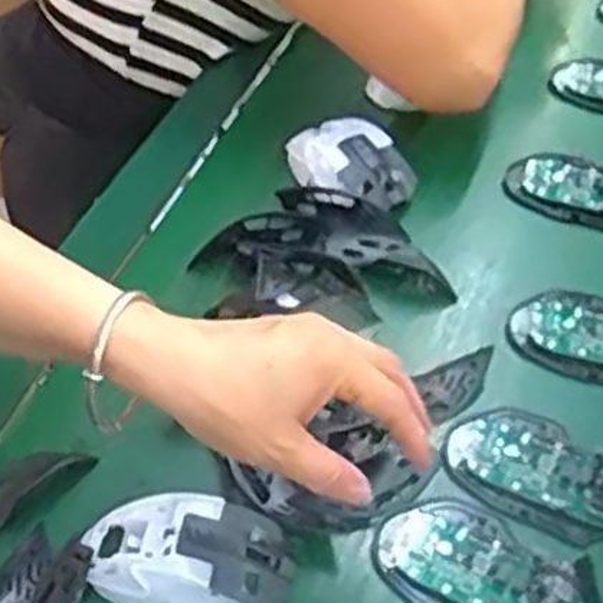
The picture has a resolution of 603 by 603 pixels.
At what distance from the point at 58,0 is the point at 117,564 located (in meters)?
0.571

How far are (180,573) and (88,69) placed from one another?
584mm

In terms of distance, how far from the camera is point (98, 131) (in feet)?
3.112

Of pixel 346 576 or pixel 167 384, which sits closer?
pixel 167 384

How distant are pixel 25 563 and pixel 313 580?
161 millimetres

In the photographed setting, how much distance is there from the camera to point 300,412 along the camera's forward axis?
414mm

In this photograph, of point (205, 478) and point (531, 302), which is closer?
point (205, 478)

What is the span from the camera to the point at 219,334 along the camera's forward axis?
0.412m

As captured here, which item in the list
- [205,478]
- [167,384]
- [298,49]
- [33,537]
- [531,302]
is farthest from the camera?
[298,49]

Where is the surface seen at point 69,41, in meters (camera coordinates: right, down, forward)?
(-0.214, -0.239, 0.904)

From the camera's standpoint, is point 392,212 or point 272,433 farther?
point 392,212

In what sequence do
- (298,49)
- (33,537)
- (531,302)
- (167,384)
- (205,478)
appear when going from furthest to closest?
(298,49) → (531,302) → (205,478) → (33,537) → (167,384)

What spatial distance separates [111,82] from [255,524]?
545mm

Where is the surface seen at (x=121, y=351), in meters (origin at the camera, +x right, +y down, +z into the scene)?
(-0.075, 0.021, 0.401)

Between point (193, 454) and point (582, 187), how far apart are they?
0.370 metres

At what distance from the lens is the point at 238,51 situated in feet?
2.894

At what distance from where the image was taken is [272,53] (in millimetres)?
899

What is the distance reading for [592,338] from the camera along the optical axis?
659 mm

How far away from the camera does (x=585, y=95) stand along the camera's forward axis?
34.07 inches

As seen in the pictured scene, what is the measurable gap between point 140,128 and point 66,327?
0.557 meters

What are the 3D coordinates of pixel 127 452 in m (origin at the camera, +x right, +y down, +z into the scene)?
(-0.106, 0.092, 0.583)

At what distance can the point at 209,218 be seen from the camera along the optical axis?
969mm

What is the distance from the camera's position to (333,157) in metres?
0.757
